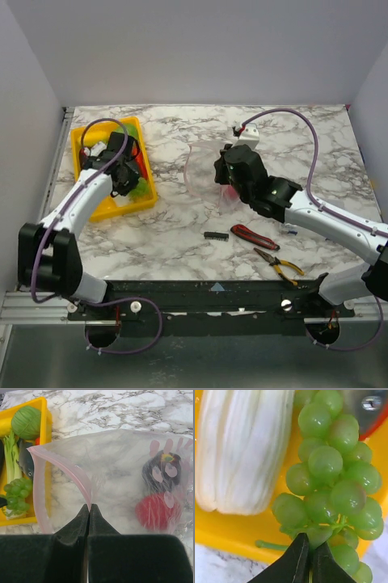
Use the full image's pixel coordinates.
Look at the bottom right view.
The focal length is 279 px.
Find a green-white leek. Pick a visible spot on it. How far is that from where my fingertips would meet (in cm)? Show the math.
Where the fingertips would meet: pixel (310, 544), depth ~ 14.9 cm
Green-white leek: pixel (246, 421), depth ~ 17.2 cm
Forward = object depth - fingertip depth = 17.2 - 14.9 = 2.3 cm
Right of the fingertips ~ -4.1 cm
Down from the fingertips ~ -7.4 cm
Total distance = sqrt(forward**2 + right**2 + down**2) = sqrt(2.3**2 + (-4.1)**2 + (-7.4)**2) = 8.8 cm
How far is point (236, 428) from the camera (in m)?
0.17
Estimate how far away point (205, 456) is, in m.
0.17
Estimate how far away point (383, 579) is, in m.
0.32
